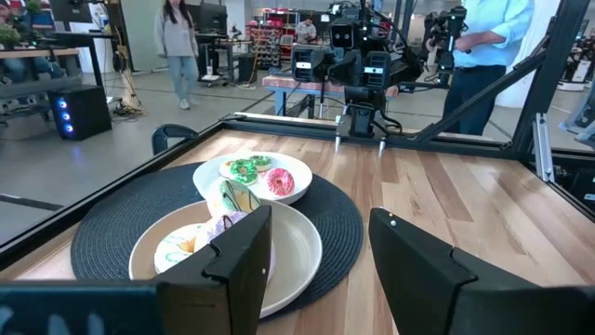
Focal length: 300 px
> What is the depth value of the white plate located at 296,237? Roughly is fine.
about 36cm
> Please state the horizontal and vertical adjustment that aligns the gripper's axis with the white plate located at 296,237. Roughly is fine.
2cm left, 15cm down
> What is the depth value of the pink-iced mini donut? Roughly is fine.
about 48cm
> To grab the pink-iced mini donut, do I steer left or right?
left
